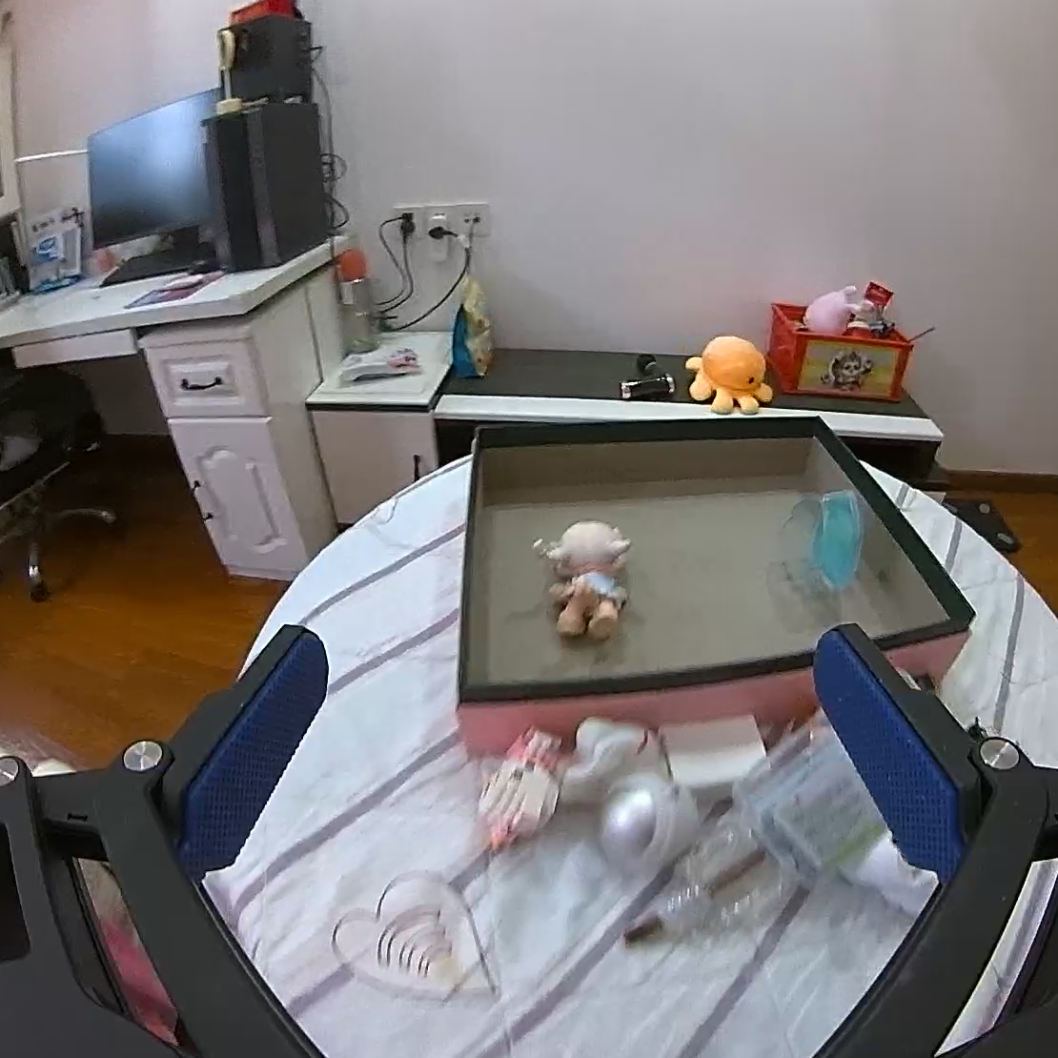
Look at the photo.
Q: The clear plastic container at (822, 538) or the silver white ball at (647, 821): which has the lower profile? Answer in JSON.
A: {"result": "silver white ball"}
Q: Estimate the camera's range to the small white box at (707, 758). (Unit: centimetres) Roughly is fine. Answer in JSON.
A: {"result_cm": 25}
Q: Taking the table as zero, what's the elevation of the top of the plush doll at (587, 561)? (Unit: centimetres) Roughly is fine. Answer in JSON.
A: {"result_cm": 4}
